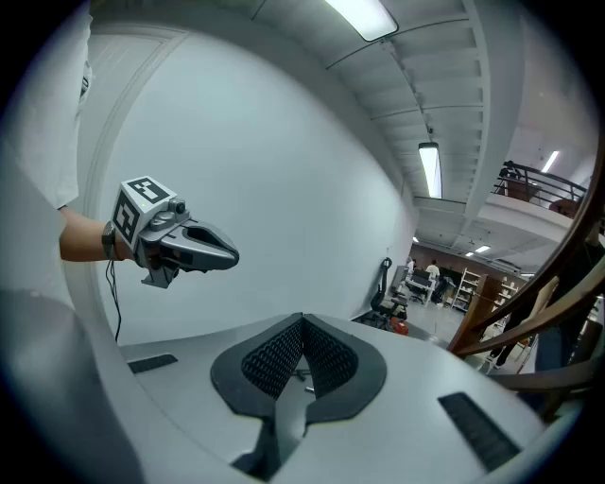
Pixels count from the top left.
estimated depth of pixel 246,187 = 71 cm
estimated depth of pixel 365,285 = 197 cm
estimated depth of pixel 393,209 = 198 cm
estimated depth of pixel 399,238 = 249 cm
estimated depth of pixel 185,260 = 15 cm
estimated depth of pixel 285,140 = 76 cm
